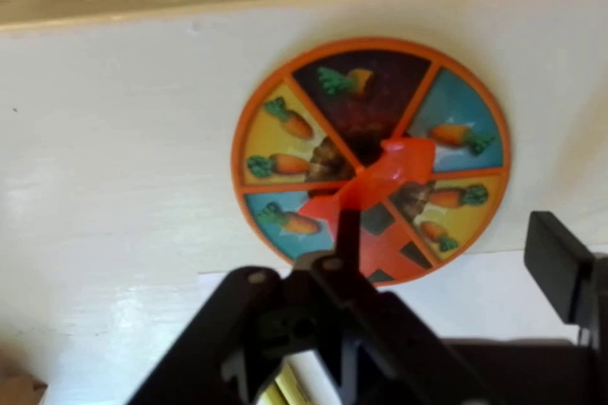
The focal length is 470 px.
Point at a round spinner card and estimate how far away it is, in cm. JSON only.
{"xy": [369, 96], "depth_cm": 14.8}
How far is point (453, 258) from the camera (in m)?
0.18
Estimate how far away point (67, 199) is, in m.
0.17
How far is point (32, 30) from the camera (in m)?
0.14
